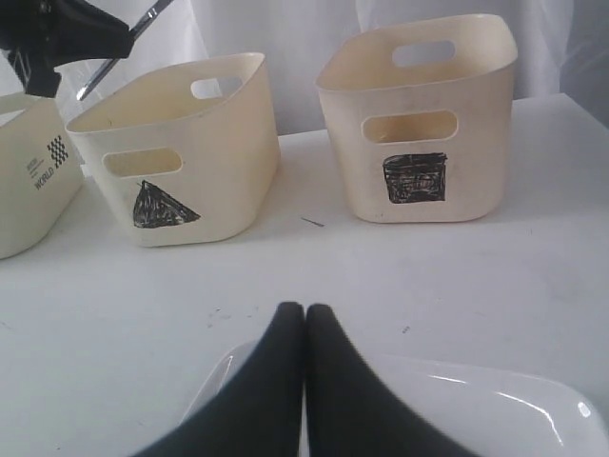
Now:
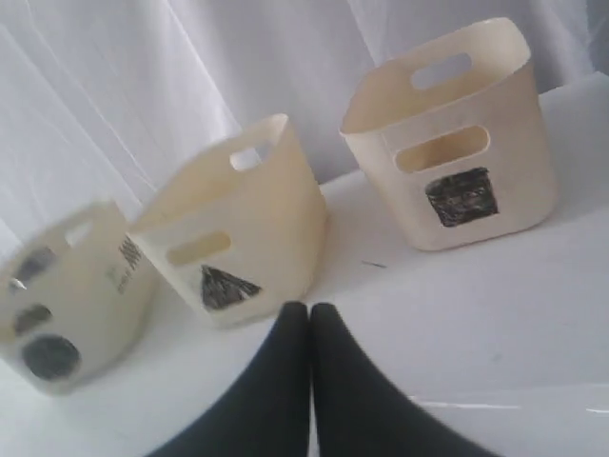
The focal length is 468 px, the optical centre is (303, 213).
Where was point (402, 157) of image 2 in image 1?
[371, 125]
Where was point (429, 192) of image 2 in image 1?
[386, 166]
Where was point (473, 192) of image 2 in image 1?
[427, 175]
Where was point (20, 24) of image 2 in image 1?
out of view
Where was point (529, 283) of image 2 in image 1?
[455, 271]
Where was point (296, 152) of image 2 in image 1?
[264, 94]
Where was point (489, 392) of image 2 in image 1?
[397, 360]
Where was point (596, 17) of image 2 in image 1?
[575, 42]
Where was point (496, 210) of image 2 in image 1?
[442, 197]
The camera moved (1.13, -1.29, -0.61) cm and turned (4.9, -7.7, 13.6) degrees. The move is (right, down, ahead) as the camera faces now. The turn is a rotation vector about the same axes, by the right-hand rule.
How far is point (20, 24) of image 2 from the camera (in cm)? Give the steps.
In image 1: out of view, so can't triangulate
Depth by eye ≈ 77.1 cm
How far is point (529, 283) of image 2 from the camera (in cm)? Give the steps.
In image 1: (455, 271)
Lens distortion: small
With the camera's turn undone = (455, 271) rotated by (-4.9, 7.7, -13.6) degrees = (545, 268)
Shift in x = 545 − 529 = 16 px
Pixels from centre = 545 − 303 = 242 px
Depth = (focal length × move right − pixels from centre × move ahead) / shift = (468 × 1.13 − 242 × (-0.61)) / 16 = (528.84 − (-147.62)) / 16 = 676.46 / 16 = 42.3 cm
